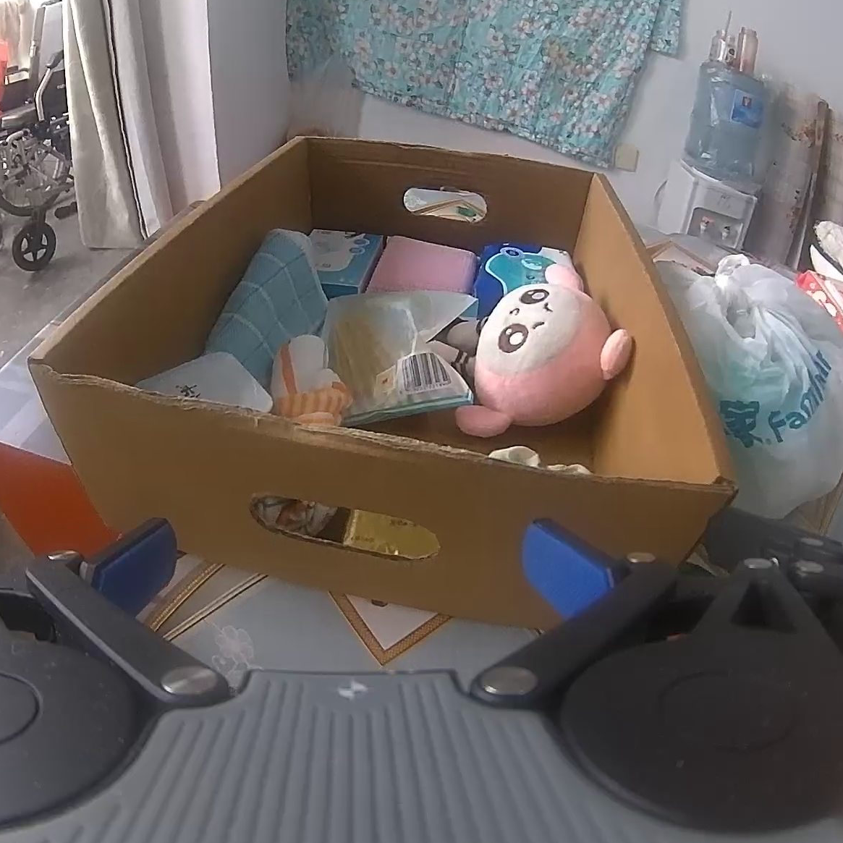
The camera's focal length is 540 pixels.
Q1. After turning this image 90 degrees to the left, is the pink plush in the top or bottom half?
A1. top

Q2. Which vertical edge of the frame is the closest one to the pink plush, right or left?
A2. right

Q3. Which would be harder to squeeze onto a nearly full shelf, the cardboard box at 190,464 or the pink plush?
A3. the cardboard box

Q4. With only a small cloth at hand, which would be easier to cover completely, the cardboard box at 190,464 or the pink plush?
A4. the pink plush

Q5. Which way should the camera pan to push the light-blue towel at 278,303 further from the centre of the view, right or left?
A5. right

